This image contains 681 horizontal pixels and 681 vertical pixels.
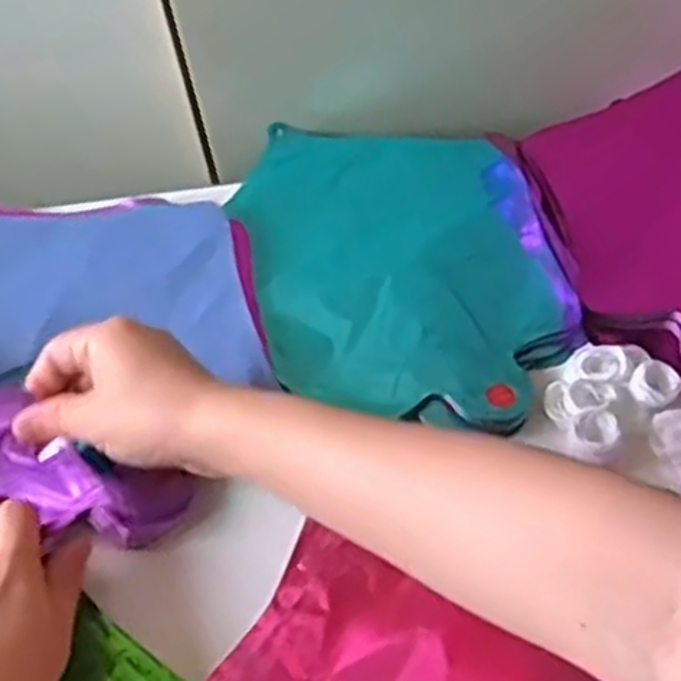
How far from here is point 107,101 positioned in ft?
2.469

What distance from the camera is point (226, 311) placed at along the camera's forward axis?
55.9cm

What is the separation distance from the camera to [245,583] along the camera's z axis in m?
0.483

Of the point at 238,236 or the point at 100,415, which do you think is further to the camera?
the point at 238,236

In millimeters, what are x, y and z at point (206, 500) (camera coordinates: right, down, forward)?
(-67, 83, 506)

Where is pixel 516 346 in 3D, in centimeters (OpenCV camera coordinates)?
(10.1, 0.4, 53.7)

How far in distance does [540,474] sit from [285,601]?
17.5cm

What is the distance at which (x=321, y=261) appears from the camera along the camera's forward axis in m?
0.591

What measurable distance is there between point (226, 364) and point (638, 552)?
0.943 ft

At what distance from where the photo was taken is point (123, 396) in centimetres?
43.9

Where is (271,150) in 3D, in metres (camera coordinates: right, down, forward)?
(-0.044, -0.128, 0.656)

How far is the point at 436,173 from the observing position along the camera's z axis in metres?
0.627

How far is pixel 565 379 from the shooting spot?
20.59 inches

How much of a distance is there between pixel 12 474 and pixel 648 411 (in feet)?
1.083

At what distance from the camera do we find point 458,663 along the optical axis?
43.4 centimetres

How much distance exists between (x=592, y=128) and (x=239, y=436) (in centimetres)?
37.4

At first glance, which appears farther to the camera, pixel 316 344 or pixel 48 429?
pixel 316 344

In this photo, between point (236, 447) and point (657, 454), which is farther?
point (657, 454)

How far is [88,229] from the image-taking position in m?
0.608

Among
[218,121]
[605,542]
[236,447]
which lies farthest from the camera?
[218,121]

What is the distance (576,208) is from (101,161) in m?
0.379

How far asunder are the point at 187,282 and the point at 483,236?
0.184 m

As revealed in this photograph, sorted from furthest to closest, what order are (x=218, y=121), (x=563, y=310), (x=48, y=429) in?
(x=218, y=121), (x=563, y=310), (x=48, y=429)
